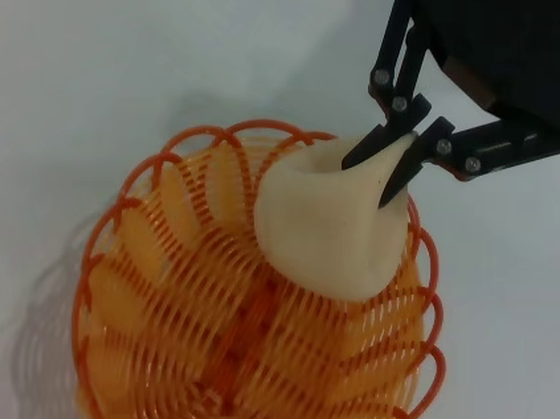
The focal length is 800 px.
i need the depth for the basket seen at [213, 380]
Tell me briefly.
Depth: 30.0 centimetres.
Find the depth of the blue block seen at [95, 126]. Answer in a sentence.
This image doesn't seem to have a blue block in it.
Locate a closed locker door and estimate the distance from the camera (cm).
I can't tell, because I don't see any closed locker door.
